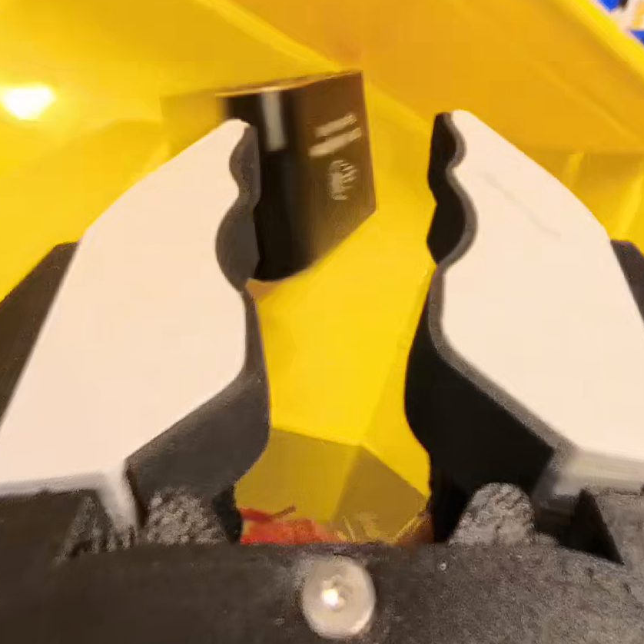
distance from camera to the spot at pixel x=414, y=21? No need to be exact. 16 cm
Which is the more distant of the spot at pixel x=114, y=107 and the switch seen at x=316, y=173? the spot at pixel x=114, y=107
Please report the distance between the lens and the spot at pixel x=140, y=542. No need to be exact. 7 cm
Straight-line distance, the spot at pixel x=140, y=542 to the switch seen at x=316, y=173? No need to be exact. 10 cm
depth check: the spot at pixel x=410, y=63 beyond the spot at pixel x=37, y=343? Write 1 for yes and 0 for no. 1
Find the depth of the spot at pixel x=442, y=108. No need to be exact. 22 cm
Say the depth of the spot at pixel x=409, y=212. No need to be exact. 25 cm
